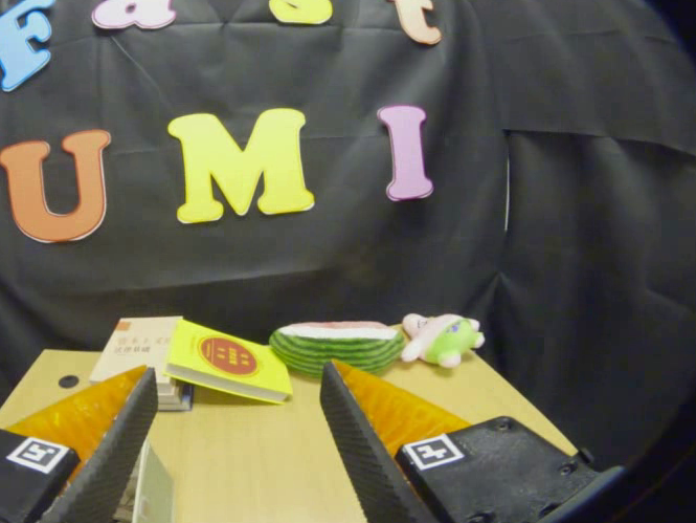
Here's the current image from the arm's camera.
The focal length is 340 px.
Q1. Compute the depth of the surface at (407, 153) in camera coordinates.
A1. About 37.2 inches.

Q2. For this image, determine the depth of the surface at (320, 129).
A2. About 32.8 inches.

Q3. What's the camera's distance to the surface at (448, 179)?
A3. About 40.4 inches.

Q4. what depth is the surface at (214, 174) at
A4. About 29.9 inches.

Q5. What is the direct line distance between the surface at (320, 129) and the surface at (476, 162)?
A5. About 21.8 inches.

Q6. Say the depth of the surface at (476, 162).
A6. About 41.5 inches.

